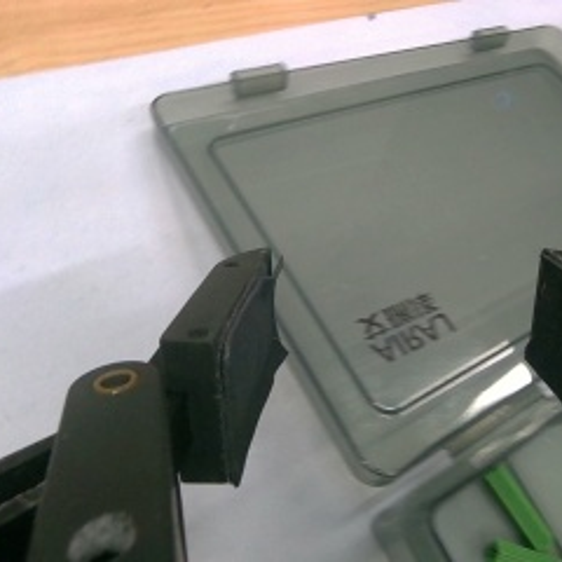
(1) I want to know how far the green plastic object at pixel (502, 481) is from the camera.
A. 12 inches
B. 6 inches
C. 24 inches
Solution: B. 6 inches
